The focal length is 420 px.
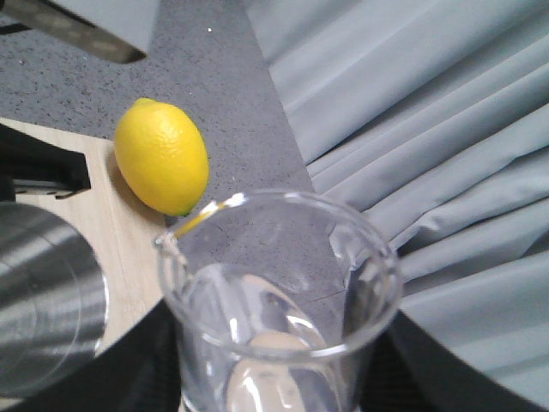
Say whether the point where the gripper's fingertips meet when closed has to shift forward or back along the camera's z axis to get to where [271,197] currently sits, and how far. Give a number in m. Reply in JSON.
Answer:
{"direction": "back", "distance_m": 0.018}

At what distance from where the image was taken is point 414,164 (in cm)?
55.8

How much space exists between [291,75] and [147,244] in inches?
18.59

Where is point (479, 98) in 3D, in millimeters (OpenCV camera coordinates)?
(244, -119, 512)

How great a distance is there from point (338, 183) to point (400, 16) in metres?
0.255

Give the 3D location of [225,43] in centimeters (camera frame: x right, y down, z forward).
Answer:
(-7.8, -22.7, 62.6)

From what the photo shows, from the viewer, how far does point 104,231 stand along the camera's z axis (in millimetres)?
287

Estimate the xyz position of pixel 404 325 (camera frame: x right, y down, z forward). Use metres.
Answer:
(0.027, 0.027, 0.089)

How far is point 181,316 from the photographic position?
0.089 meters

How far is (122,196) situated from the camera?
313 millimetres

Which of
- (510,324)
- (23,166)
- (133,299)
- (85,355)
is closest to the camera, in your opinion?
(85,355)

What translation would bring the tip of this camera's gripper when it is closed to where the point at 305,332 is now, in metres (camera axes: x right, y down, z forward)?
(0.007, 0.007, 0.002)

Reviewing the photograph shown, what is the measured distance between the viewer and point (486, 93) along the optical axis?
1.664ft

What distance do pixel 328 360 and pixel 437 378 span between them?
0.71 inches

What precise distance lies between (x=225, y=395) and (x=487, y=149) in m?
0.489

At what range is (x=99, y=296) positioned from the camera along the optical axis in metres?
0.118

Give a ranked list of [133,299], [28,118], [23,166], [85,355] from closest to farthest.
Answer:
[85,355]
[23,166]
[133,299]
[28,118]

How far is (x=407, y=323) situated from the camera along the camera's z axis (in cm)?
9.0

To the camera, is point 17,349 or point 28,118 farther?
point 28,118

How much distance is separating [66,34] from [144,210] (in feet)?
0.695

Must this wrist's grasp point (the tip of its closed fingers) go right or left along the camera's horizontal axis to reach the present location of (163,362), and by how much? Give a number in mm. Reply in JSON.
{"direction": "left", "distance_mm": 24}

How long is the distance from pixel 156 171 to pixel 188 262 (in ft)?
0.650

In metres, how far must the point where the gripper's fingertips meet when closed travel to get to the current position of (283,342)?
0.009

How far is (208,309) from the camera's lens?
0.108 m

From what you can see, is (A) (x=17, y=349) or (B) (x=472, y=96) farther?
(B) (x=472, y=96)

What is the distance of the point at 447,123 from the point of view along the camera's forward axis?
0.524 meters

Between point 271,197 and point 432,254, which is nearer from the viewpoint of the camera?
point 271,197
